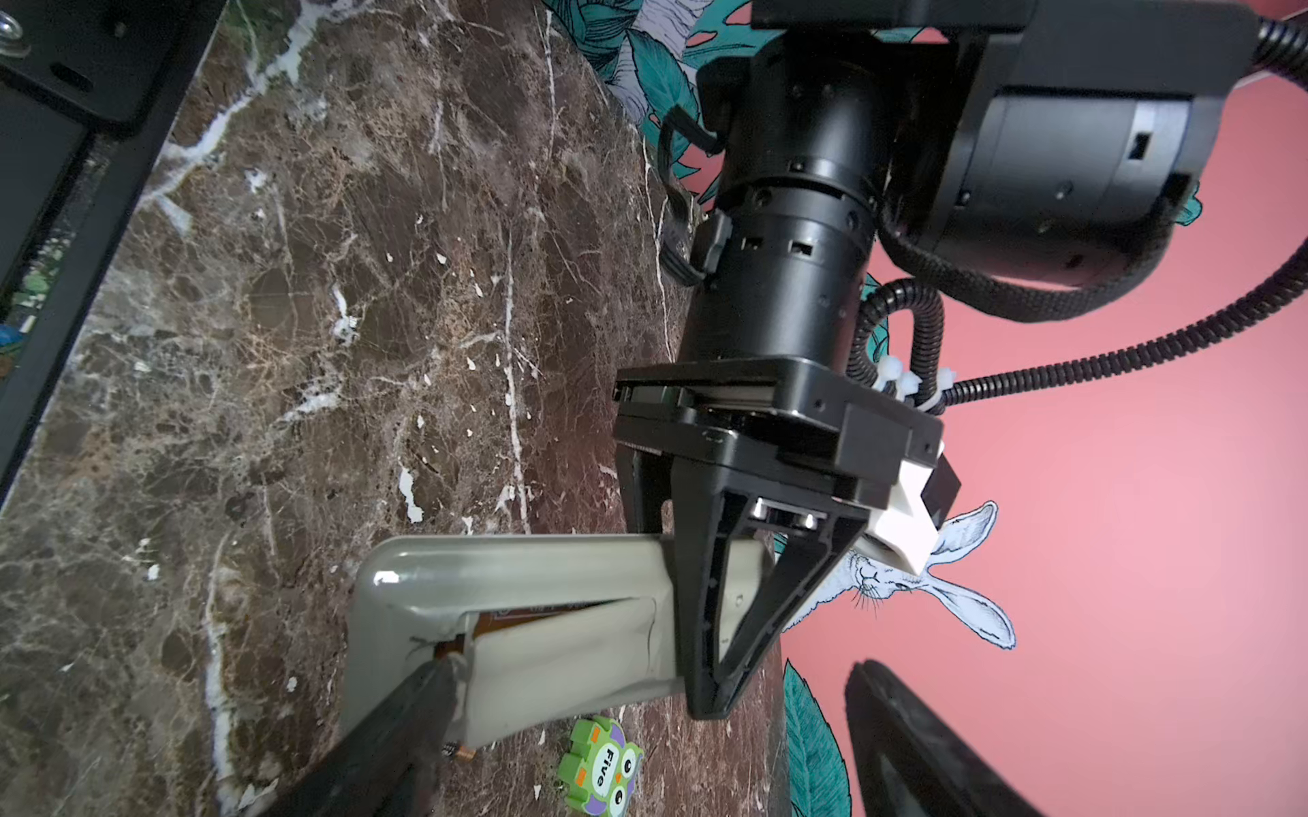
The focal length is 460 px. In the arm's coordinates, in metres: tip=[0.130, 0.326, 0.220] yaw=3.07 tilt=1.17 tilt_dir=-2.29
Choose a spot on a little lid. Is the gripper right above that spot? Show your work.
Little lid: pixel (566, 644)
Spot straight below the gripper: (520, 672)
Error right in the image ≈ 0.010 m
Error up in the image ≈ 0.006 m
Image right, in the arm's axes = (cos(yaw), sin(yaw)) = (cos(3.07), sin(3.07)) = (-0.997, 0.072)
Image up, in the arm's axes = (-sin(yaw), cos(yaw)) = (-0.072, -0.997)
Move = error right × image right + error up × image up = 0.010 × (-0.997, 0.072) + 0.006 × (-0.072, -0.997) = (-0.010, -0.005) m
New position = tip + move = (0.130, 0.326) + (-0.010, -0.005) = (0.120, 0.321) m
Distance to move = √((-0.010)² + (-0.005)²) = 0.011 m
Lined up (within 0.02 m)? 0.011 < 0.02, so yes
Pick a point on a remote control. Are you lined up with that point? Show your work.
Remote control: pixel (510, 572)
Spot straight below the gripper: (520, 672)
Error right in the image ≈ -0.006 m
Error up in the image ≈ 0.022 m
Image right, in the arm's axes = (cos(yaw), sin(yaw)) = (cos(3.07), sin(3.07)) = (-0.997, 0.072)
Image up, in the arm's axes = (-sin(yaw), cos(yaw)) = (-0.072, -0.997)
Move = error right × image right + error up × image up = -0.006 × (-0.997, 0.072) + 0.022 × (-0.072, -0.997) = (0.004, -0.022) m
New position = tip + move = (0.130, 0.326) + (0.004, -0.022) = (0.134, 0.304) m
Distance to move = √(0.004² + (-0.022)²) = 0.022 m
Lined up (within 0.02 m)? 0.022 ≥ 0.02, so no
